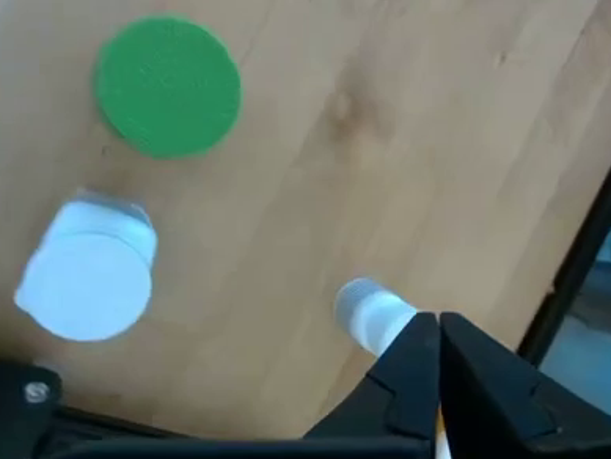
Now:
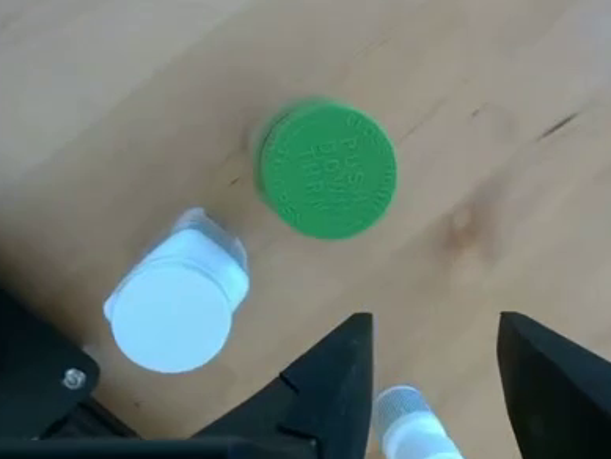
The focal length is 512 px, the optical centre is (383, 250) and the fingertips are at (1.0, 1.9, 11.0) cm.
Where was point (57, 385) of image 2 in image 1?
[22, 403]
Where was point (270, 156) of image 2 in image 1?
[104, 90]
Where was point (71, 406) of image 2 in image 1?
[48, 418]
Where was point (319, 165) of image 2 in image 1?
[156, 83]
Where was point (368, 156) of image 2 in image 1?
[199, 56]
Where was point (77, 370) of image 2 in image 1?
[36, 382]
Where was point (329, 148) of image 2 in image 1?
[156, 62]
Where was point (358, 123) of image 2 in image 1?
[175, 28]
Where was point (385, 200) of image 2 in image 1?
[236, 93]
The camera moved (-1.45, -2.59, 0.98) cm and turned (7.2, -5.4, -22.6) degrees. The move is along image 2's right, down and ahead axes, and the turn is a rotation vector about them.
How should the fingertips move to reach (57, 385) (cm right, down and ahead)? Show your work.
In image 1: (22, 403)
Lens distortion: small
Without the rotation = (22, 403) rotated by (-7.2, 5.4, 22.6) degrees = (39, 323)
Shift in y = 323 − 385 = -62 px
Pixels from centre = 323 − 250 = 73 px
Depth = (focal length × move down − pixels from centre × move ahead) ÷ shift = (512 × (-2.59) − 73 × 0.98) ÷ (-62) = (-1326.08 − 71.54) ÷ (-62) = -1397.62 ÷ (-62) = 22.5 cm
Right of the camera ≈ -14.5 cm
Down from the camera ≈ 6.0 cm
From the fingertips = (right, down, depth) − fingertips = (-14.5, 6.0, 22.5) − (1.0, 1.9, 11.0) = (-15.5, 4.1, 11.5) cm
Between the fingers? no
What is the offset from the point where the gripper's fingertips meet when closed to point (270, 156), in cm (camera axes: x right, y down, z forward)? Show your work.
In image 1: (104, 90)
Lens distortion: small
Without the rotation = (104, 90) rotated by (-7.2, 5.4, 22.6) degrees = (235, 84)
Shift in y = 84 − 156 = -72 px
Pixels from centre = 84 − 250 = -166 px
Depth = (focal length × move down − pixels from centre × move ahead) ÷ shift = (512 × (-2.59) − (-166) × 0.98) ÷ (-72) = (-1326.08 − (-162.68)) ÷ (-72) = -1163.4 ÷ (-72) = 16.2 cm
Right of the camera = (x − centre x) × depth ÷ focal length = (270 − 383) × 16.2 ÷ 512 = -3.6 cm
Down from the camera = (y − centre y) × depth ÷ focal length = (156 − 250) × 16.2 ÷ 512 = -3.0 cm
From the fingertips = (right, down, depth) − fingertips = (-3.6, -3.0, 16.2) − (1.0, 1.9, 11.0) = (-4.6, -4.9, 5.2) cm
Between the fingers? no
